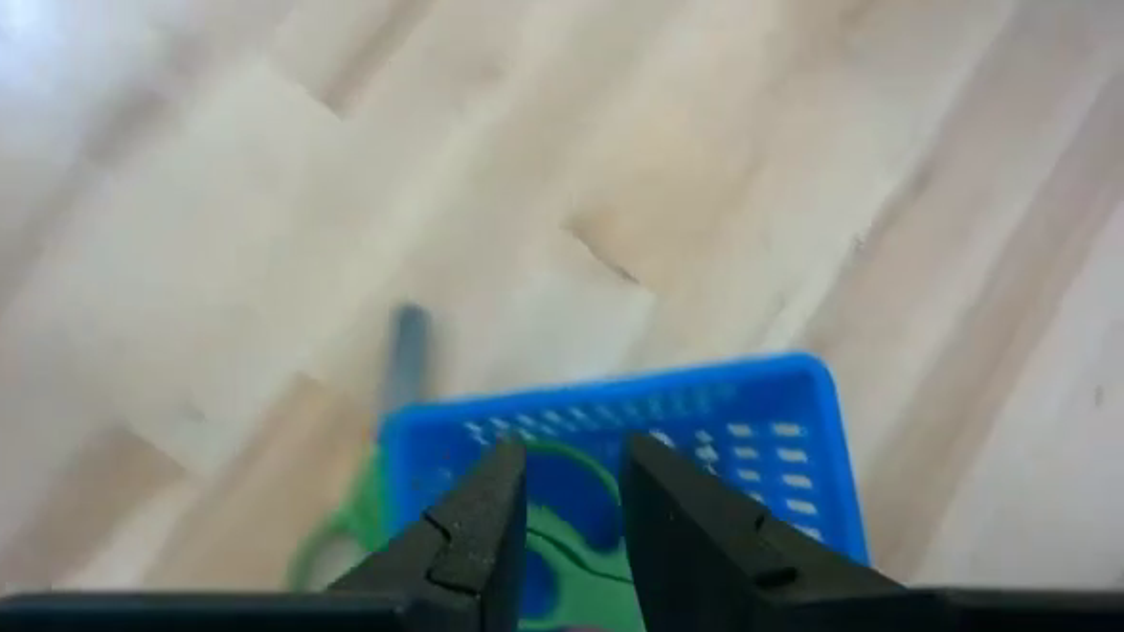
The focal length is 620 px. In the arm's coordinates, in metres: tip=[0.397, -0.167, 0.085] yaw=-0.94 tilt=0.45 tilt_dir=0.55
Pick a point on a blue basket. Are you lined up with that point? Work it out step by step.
Blue basket: at (770, 451)
Where the gripper would land: (547, 442)
Offset right in the image ≈ 0.066 m
Offset up in the image ≈ -0.003 m
Image right, in the arm's axes = (cos(yaw), sin(yaw)) = (cos(-0.94), sin(-0.94)) = (0.590, -0.808)
Image up, in the arm's axes = (-sin(yaw), cos(yaw)) = (0.808, 0.590)
Move = offset right * image right + offset up * image up = 0.066 * (0.590, -0.808) + (-0.003) * (0.808, 0.590) = (0.037, -0.055) m
Goal = tip + move = (0.397, -0.167) + (0.037, -0.055) = (0.434, -0.222) m
Distance to move = sqrt(0.037^2 + (-0.055)^2) = 0.066 m
Lined up (within 0.02 m)? 0.066 >= 0.02, so no
